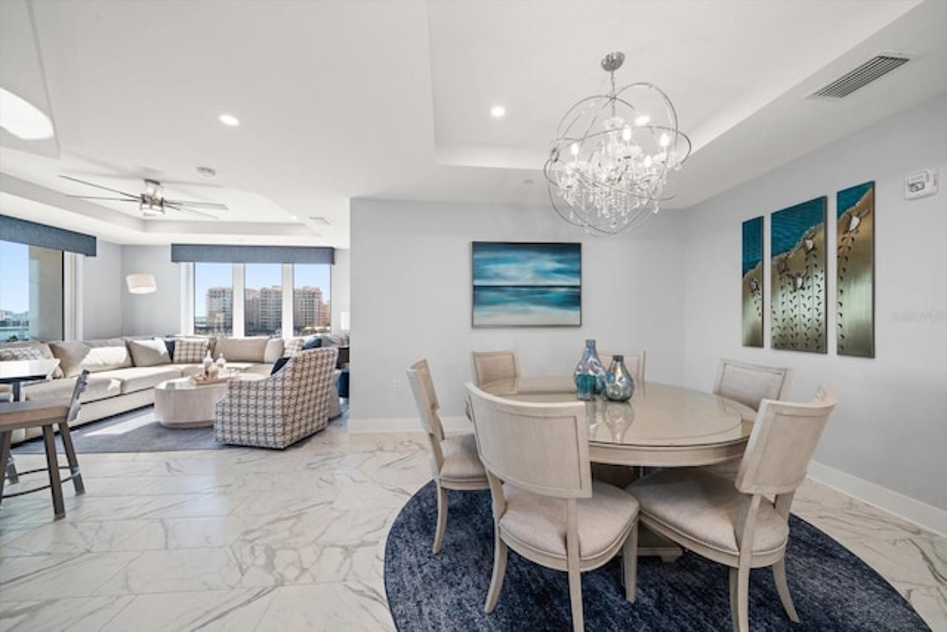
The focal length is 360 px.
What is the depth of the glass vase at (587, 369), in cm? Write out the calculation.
Opposite edges: (589, 339), (589, 399)
Actual span ≈ 34.5 cm
Span in the image = 399 − 339 = 60 px
Distance = focal length × actual span ÷ span in the image = 360 × 34.5 ÷ 60 = 207.0 cm
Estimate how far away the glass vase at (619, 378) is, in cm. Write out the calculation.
Opposite edges: (620, 354), (620, 402)
Actual span ≈ 25.9 cm
Span in the image = 402 − 354 = 48 px
Distance = focal length × actual span ÷ span in the image = 360 × 25.9 ÷ 48 = 194.2 cm
